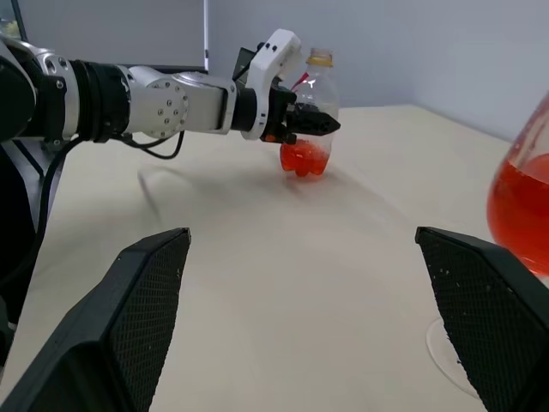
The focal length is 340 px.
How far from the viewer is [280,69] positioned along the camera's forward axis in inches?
15.20

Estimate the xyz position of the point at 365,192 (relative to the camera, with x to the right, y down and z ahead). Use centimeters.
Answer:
(12.6, -1.8, 44.6)

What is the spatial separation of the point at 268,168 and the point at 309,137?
0.242ft

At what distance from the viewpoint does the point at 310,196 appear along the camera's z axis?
0.425 meters

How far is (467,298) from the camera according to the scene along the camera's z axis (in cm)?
7.8

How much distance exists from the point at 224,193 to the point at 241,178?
4.5cm

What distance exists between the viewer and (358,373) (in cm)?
22.2

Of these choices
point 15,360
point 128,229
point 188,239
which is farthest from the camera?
point 128,229

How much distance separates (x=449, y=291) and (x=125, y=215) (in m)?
0.339

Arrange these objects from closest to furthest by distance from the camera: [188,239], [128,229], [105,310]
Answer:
[105,310]
[188,239]
[128,229]

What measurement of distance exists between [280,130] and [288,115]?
20 millimetres

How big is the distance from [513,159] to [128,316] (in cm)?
19.8

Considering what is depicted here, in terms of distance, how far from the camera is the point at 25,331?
0.237m

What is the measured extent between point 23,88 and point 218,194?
0.220 metres

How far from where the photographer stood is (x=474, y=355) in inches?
2.98

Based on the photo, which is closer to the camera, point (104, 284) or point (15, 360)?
point (104, 284)

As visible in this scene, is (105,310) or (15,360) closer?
(105,310)

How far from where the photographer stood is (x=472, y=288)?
7.6cm

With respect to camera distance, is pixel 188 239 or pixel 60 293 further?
pixel 60 293

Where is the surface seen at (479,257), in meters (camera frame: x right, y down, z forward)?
(0.046, 0.011, 0.074)

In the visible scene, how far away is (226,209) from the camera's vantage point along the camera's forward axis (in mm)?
384

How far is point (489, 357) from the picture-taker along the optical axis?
71 millimetres

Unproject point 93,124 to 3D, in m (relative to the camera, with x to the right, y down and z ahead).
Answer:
(-0.153, -0.071, 0.291)
